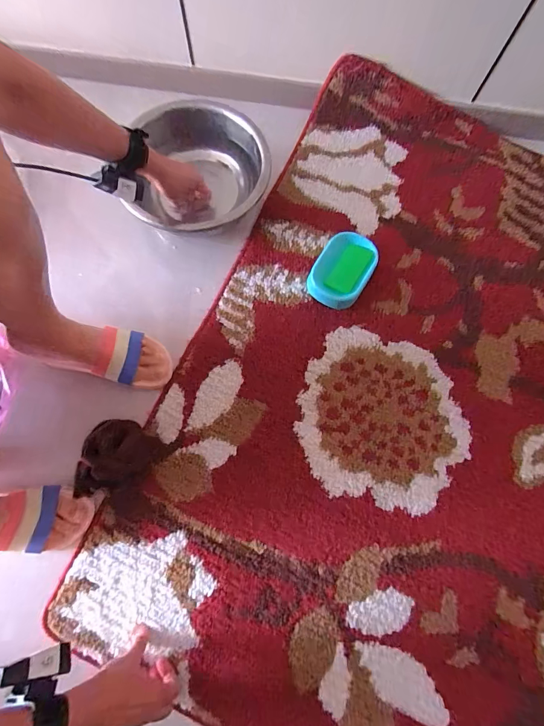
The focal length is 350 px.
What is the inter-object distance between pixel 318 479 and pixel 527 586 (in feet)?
1.196

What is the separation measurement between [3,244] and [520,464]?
2.503ft

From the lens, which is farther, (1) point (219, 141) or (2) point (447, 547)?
(1) point (219, 141)

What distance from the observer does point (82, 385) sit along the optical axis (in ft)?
2.138

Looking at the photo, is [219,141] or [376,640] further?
[219,141]

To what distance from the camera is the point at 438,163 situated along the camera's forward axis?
76.4cm

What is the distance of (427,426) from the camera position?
2.050ft

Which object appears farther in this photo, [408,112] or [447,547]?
[408,112]

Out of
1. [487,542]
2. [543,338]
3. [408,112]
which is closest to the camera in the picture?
[487,542]

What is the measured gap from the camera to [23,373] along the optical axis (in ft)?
2.041

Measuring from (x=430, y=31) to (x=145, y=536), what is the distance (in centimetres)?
97.8

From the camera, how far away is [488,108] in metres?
0.748

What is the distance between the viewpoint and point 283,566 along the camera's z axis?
568mm

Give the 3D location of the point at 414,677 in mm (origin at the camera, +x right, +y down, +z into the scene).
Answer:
(212, 466, 537)

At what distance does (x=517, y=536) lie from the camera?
586mm

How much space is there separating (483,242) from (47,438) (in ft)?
3.015

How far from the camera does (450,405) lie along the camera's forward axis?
633 mm

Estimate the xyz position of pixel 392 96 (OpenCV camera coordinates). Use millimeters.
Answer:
(253, -563, 723)

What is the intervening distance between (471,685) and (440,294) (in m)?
0.628

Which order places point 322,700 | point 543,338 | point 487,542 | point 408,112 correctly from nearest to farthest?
1. point 322,700
2. point 487,542
3. point 543,338
4. point 408,112

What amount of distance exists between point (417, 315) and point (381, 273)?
0.105 meters

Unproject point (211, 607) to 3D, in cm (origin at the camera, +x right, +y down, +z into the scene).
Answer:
(-9.3, 37.4, 55.2)

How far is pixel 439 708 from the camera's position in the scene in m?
0.530
